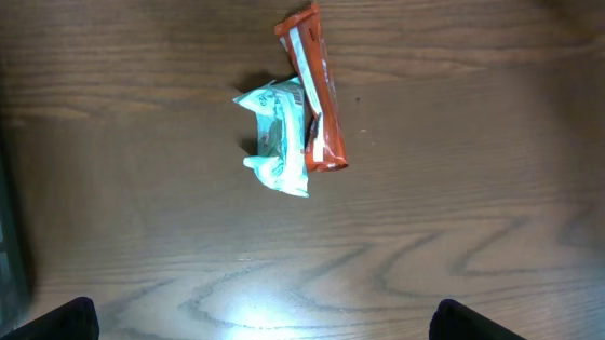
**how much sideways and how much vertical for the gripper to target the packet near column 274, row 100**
Right 1.3 cm; up 0.5 cm.

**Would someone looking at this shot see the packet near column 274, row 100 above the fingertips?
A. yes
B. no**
A

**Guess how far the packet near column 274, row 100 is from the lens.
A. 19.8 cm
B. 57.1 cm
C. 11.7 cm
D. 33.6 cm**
D

